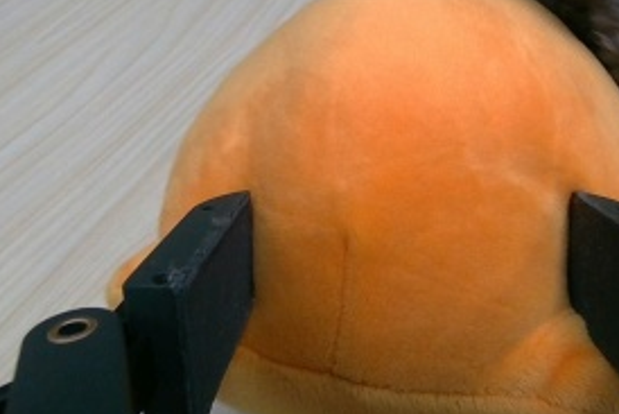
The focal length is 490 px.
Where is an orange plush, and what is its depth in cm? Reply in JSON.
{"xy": [414, 123], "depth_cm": 8.6}
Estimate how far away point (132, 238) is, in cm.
19.5
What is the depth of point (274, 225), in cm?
9.1
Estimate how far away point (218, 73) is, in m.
0.259
